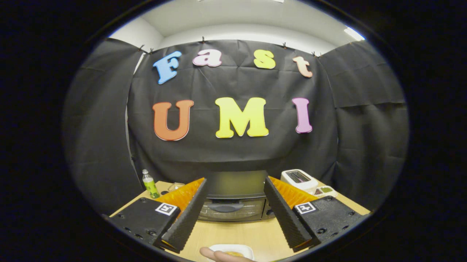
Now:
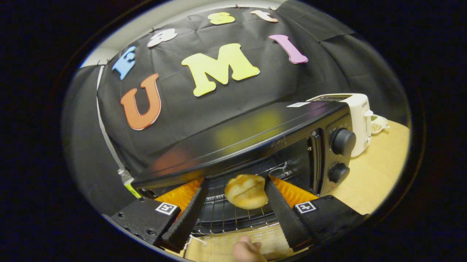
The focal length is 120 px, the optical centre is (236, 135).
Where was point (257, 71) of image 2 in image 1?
[266, 133]
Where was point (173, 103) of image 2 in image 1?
[197, 133]
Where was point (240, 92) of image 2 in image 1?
[248, 145]
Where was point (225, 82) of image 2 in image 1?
[241, 134]
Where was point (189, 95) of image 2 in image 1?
[212, 133]
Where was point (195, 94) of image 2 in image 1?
[217, 135]
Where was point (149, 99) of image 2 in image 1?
[180, 120]
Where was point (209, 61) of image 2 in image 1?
[236, 111]
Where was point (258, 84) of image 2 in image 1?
[262, 143]
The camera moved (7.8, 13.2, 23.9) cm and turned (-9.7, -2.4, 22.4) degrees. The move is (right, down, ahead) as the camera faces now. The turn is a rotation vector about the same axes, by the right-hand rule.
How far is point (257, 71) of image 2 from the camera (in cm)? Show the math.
Same point in image 1: (266, 133)
Lens distortion: too large to triangulate
Estimated depth ≈ 49.4 cm
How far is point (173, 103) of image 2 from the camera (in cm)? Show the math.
Same point in image 1: (197, 133)
Lens distortion: too large to triangulate
Estimated depth ≈ 49.0 cm
